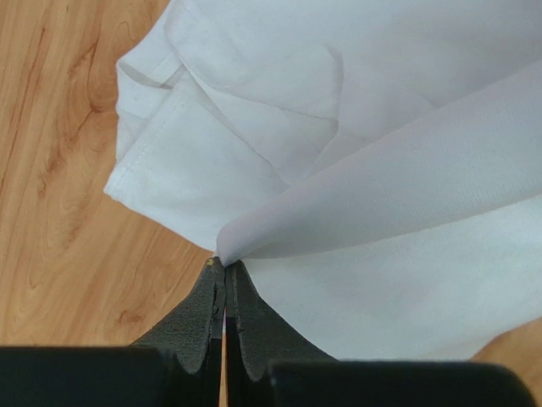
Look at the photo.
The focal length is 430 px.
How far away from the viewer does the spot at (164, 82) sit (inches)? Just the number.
9.4

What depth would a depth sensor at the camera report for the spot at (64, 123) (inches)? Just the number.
11.7

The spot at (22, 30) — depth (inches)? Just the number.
11.4

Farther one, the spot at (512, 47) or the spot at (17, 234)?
spot at (17, 234)

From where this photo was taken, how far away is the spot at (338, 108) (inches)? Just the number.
8.7

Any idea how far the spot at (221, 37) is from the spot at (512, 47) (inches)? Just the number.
5.4

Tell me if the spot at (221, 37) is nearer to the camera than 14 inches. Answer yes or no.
yes

